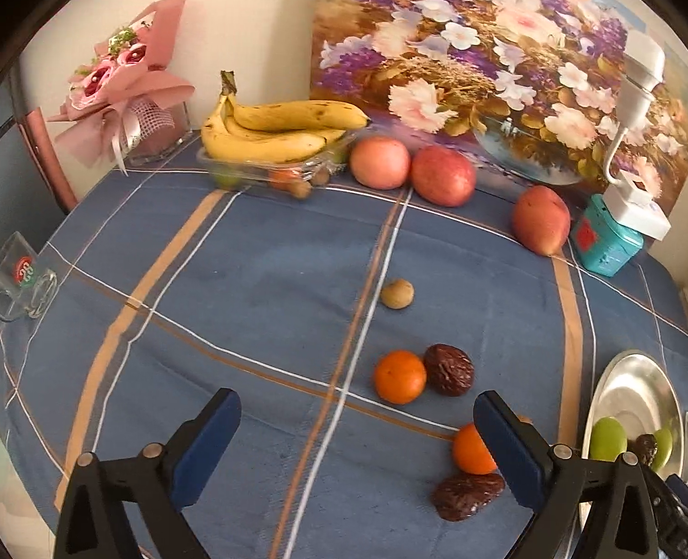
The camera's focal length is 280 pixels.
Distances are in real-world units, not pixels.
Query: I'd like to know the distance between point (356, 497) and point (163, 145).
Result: 23.9 inches
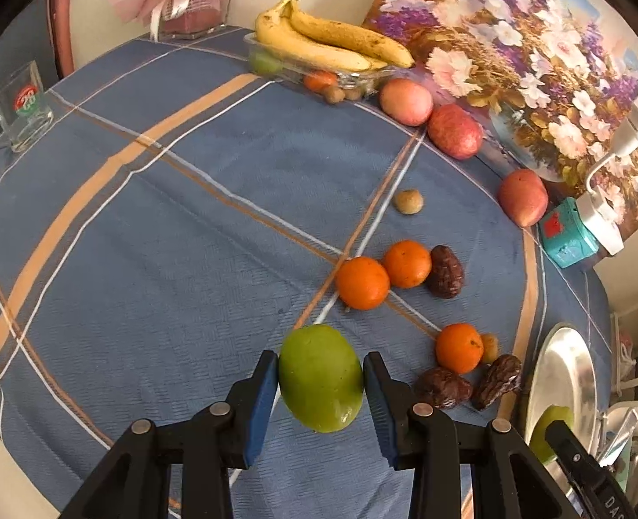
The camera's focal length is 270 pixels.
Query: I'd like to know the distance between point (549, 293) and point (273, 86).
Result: 17.5 inches
